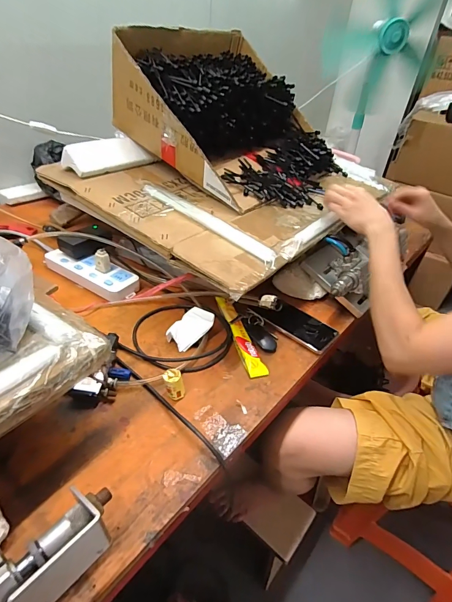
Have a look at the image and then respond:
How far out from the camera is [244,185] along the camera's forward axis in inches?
29.14

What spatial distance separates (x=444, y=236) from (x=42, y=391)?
86.3 cm

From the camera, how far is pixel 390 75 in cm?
207.0

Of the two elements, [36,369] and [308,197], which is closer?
[36,369]

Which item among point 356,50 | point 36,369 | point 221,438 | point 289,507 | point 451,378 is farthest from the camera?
point 356,50

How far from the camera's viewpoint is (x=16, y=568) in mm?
277

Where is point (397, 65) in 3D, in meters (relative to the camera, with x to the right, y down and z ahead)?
(0.998, -1.377, 2.030)

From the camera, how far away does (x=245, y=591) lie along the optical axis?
2.954 feet

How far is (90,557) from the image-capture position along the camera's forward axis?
296mm

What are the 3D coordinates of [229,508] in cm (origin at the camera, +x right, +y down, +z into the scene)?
(0.9, 52.6, 88.0)

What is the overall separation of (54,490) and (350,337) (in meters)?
0.81

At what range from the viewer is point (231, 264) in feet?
1.85

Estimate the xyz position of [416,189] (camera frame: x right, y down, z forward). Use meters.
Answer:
(0.393, -0.231, 0.719)

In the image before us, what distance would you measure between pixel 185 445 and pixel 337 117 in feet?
7.77

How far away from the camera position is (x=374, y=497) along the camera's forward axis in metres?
0.58

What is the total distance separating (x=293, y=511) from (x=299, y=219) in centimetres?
71.7

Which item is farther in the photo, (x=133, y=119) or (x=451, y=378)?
(x=133, y=119)

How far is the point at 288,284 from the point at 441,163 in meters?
1.51

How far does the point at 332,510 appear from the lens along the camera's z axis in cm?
102.4

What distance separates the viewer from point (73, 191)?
70.1 centimetres

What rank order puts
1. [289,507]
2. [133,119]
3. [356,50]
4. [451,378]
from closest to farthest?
[451,378] → [133,119] → [289,507] → [356,50]

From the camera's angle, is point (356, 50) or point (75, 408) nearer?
point (75, 408)

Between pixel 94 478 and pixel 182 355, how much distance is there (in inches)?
8.53
